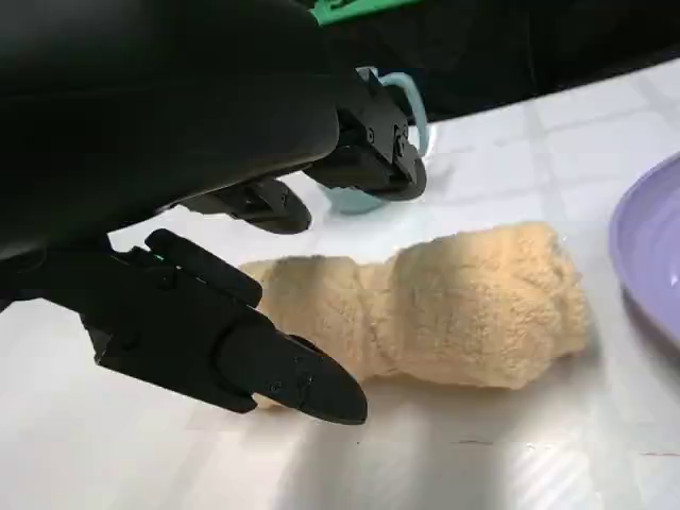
Q: Depth reading at the point at (346, 488)?
A: 167 millimeters.
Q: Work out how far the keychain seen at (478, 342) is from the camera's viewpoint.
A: Not found.
Q: Can the camera see the roll right now? True or false?
A: True.
